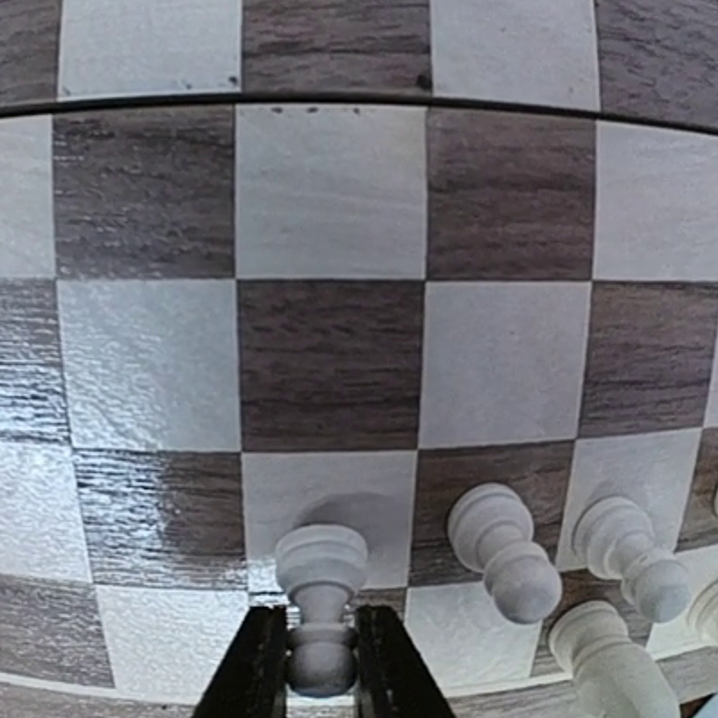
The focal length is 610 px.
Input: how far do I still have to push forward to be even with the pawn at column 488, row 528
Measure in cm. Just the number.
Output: 1.1
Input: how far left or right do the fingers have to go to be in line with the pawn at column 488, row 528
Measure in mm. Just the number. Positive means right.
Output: 29
